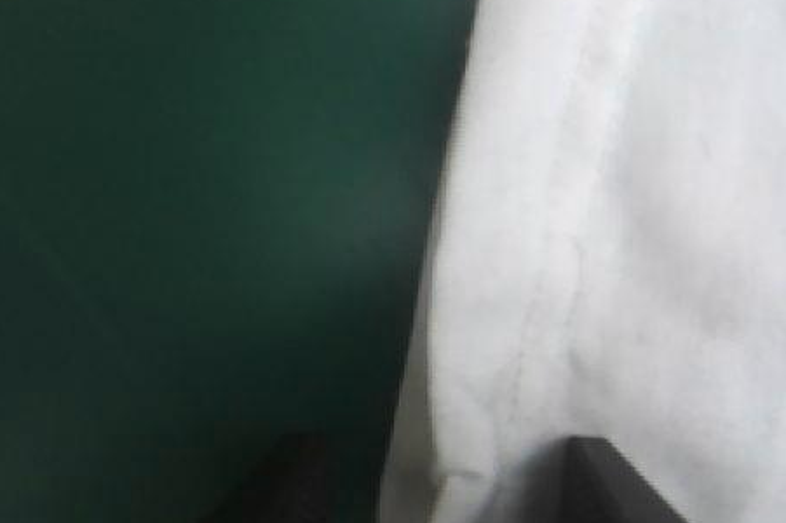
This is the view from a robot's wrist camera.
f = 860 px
To aim the arm at the white fabric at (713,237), jog it 0.033 m right and 0.039 m up.
